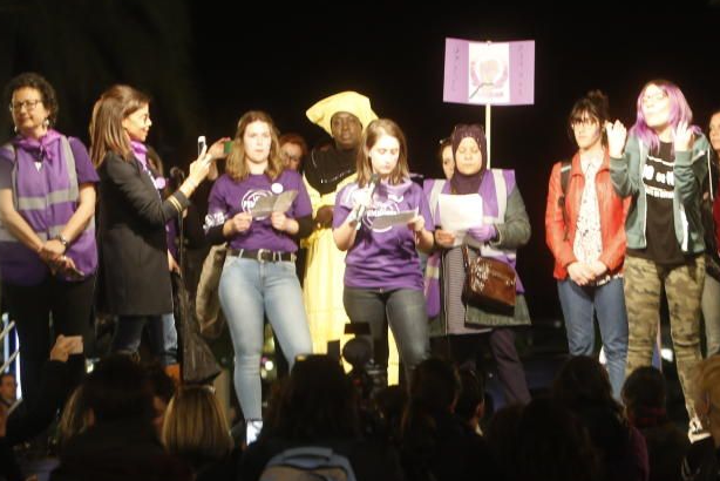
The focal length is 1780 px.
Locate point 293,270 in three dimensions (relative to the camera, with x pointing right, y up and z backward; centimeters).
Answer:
(-39, -18, -1051)

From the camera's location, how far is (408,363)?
10.4m

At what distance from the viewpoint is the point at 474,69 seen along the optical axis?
12.3 meters

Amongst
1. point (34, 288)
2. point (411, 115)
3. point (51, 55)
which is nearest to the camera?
point (34, 288)

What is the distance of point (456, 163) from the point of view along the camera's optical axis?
10913mm

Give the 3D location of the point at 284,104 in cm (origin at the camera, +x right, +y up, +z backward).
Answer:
(-118, 212, -2784)

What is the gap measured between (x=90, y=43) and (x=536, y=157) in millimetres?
9978

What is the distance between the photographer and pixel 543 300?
29022 millimetres

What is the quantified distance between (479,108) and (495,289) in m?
17.4

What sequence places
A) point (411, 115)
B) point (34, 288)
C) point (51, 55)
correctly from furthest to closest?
1. point (411, 115)
2. point (51, 55)
3. point (34, 288)

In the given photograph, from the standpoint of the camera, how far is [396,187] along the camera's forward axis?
10652mm

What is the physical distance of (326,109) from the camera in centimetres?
1203

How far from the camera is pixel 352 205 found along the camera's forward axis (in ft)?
34.8

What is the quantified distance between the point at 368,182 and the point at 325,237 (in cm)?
108

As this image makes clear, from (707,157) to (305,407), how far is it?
505 centimetres

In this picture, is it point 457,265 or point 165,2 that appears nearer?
point 457,265

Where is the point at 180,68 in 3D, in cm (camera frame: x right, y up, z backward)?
(-199, 190, -1975)

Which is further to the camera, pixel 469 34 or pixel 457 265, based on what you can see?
pixel 469 34

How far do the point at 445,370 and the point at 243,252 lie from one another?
3327mm

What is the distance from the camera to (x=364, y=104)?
39.7ft

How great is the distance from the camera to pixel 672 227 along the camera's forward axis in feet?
34.1

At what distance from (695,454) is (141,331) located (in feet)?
12.5

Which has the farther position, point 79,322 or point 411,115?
point 411,115
